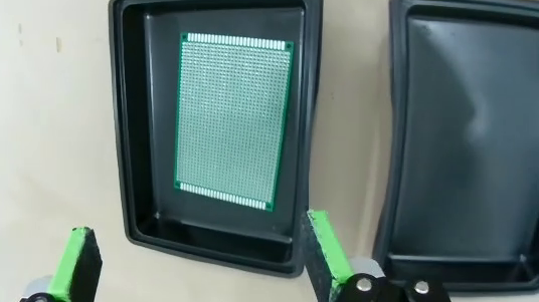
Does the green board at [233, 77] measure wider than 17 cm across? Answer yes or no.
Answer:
No
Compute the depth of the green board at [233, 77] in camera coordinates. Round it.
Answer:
24 cm
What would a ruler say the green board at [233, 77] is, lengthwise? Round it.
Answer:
12 cm
